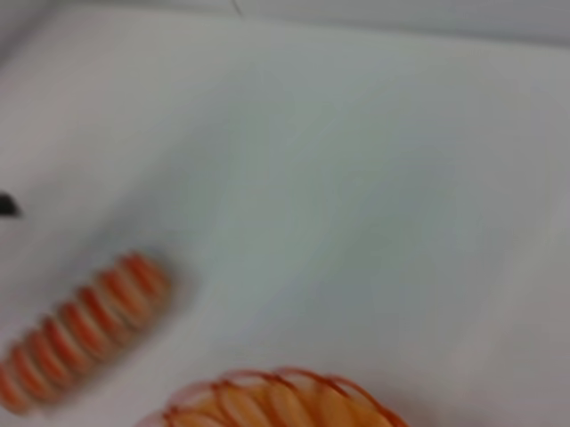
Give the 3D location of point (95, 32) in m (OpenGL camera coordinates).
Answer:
(-0.264, 0.247, -0.737)

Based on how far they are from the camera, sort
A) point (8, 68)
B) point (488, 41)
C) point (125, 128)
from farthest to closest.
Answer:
point (8, 68)
point (125, 128)
point (488, 41)

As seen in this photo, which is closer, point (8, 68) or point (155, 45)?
point (155, 45)

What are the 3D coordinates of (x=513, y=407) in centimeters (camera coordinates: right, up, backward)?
(11.4, -9.9, -27.9)

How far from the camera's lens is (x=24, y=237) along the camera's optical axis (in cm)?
53.4

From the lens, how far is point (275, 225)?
0.412 m

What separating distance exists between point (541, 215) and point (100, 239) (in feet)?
1.178

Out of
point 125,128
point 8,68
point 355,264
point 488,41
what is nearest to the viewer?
point 355,264

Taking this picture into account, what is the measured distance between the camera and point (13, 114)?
27.29 inches

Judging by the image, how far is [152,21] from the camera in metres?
0.686

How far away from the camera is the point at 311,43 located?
1.724 ft

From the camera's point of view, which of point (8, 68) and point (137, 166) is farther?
point (8, 68)

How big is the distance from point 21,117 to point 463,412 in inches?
24.47

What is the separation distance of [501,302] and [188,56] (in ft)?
1.444

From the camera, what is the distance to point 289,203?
419mm

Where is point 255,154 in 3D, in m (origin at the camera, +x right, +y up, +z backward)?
(-0.031, 0.053, -0.468)

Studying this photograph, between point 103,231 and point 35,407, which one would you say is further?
point 103,231

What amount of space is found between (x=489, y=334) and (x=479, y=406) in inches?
1.59

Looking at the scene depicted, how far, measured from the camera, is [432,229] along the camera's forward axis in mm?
355

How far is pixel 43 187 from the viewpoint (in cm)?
57.1

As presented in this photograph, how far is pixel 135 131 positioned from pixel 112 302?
0.230 metres

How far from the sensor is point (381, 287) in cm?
34.6

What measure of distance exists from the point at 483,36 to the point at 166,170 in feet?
0.973
